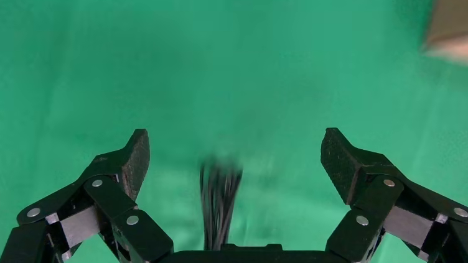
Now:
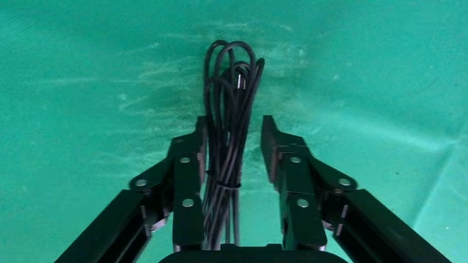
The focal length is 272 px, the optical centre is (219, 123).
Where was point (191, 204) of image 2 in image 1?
on the gripper
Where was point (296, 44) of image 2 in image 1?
[255, 164]
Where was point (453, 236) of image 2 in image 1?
out of view
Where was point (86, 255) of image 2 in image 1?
on the gripper
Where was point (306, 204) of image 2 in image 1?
on the gripper
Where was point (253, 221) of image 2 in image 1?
out of view
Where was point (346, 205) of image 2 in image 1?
on the gripper
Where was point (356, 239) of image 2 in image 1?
on the gripper
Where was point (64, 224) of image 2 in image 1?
out of view
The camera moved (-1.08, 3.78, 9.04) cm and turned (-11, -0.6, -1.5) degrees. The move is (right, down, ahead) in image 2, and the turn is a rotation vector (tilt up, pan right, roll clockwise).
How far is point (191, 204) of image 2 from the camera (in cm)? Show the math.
In image 1: it moves with the camera, so can't triangulate
Estimated depth ≈ 10.0 cm
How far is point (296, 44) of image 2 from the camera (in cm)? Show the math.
In image 1: (255, 164)
Lens distortion: small
Corrected for the turn = (255, 164) rotated by (11, 0.6, 1.5) degrees = (257, 112)
Shift in y = 112 − 44 = 68 px
Pixels from centre = 112 − 123 = -11 px
Depth = (focal length × move down − pixels from centre × move ahead) ÷ shift = (272 × 3.78 − (-11) × 9.04) ÷ 68 = (1028.16 − (-99.44)) ÷ 68 = 1127.6 ÷ 68 = 16.6 cm
